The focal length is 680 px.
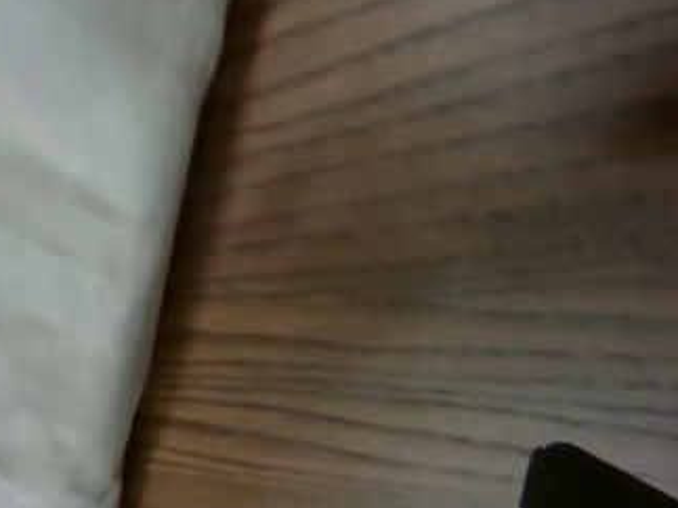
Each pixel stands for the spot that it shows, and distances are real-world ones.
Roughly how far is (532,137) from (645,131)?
0.066 ft

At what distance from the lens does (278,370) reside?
0.626 ft

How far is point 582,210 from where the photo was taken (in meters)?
0.154

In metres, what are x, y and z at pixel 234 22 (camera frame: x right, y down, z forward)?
(-0.026, -0.057, 0.164)

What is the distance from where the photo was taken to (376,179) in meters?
0.165

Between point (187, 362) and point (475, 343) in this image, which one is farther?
point (187, 362)

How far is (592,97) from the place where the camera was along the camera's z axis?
0.481 feet

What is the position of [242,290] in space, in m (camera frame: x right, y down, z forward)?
(-0.027, 0.010, 0.187)

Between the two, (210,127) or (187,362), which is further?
(187,362)

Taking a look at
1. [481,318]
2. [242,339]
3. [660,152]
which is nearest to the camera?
[660,152]

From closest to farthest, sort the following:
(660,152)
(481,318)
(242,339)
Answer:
(660,152) < (481,318) < (242,339)

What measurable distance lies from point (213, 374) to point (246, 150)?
0.225 feet

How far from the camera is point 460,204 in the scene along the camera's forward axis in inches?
6.34

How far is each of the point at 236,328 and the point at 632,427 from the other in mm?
97

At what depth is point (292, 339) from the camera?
0.186 meters

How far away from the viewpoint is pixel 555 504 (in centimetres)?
9.6

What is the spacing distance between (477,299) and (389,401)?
0.037 m

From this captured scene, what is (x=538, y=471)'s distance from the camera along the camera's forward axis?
0.100 meters

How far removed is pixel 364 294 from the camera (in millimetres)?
176

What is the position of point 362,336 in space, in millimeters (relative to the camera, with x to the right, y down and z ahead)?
(5, 21, 179)

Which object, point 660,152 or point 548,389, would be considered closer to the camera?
point 660,152

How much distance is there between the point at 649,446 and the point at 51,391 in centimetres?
15.5

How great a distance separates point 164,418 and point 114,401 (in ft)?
0.078
